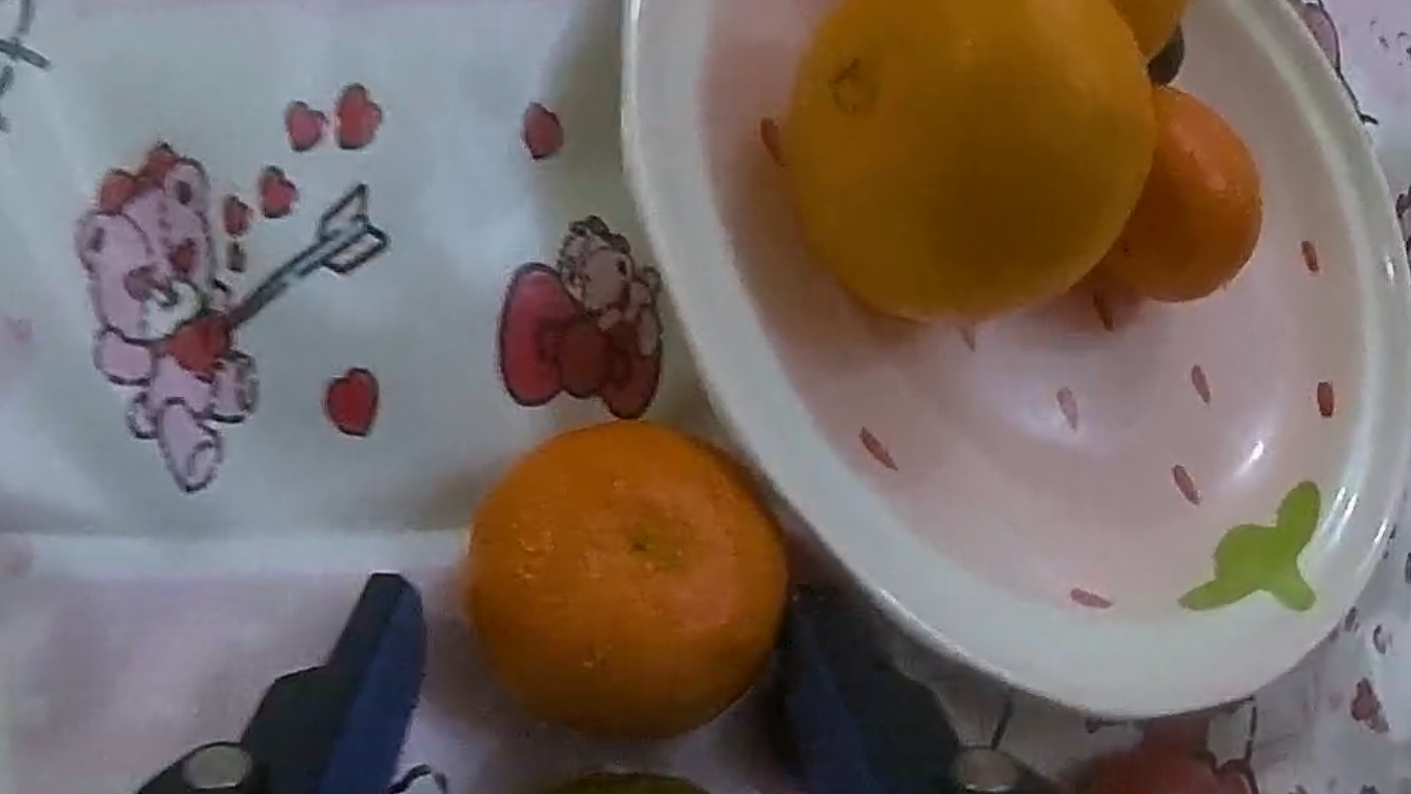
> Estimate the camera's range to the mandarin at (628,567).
106 millimetres.
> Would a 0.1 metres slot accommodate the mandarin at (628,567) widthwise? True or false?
true
